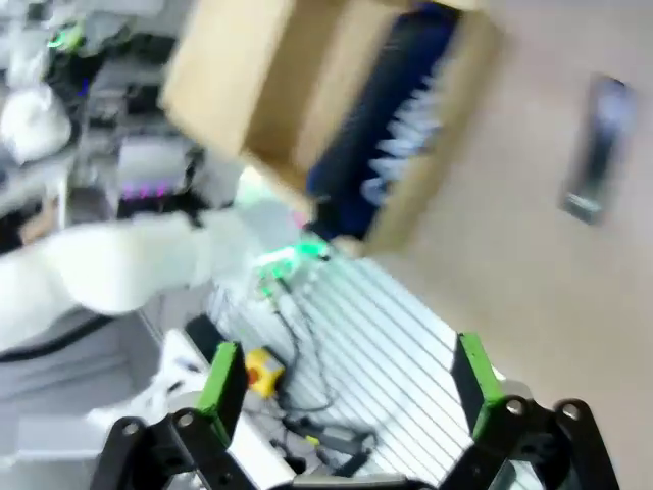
Query: Quick one: depth of the point at (324,37)? I need it in cm. Leave out the unit.
Result: 36.1
Query: Please tell me the depth of the point at (101,108) as seen from the camera. I need it in cm. Leave out the unit.
Result: 185.8
Query: Which one is deeper in the image, the point at (55,140) or the point at (545,322)?
Result: point at (55,140)
Query: Quick sanity check: the point at (298,417) more than 32cm out from the camera?
Result: Yes
Query: depth of the point at (382,397)
I need it in cm. Leave out the unit.
Result: 61.0
Query: Depth to the point at (293,301), please. I need it in cm. Leave out the unit.
Result: 69.3
